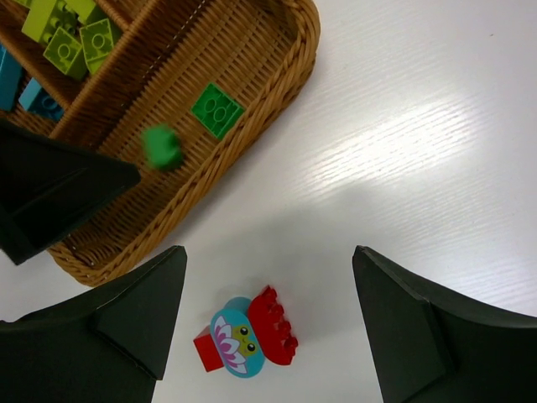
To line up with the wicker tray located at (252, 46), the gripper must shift left.
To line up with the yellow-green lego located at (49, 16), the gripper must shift left.
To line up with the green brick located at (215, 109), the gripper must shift left.
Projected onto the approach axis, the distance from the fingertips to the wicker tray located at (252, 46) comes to 21.4 centimeters.
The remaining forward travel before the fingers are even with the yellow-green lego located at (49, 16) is 24.2 centimeters.
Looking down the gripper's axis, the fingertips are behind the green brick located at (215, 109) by 16.1 centimeters.
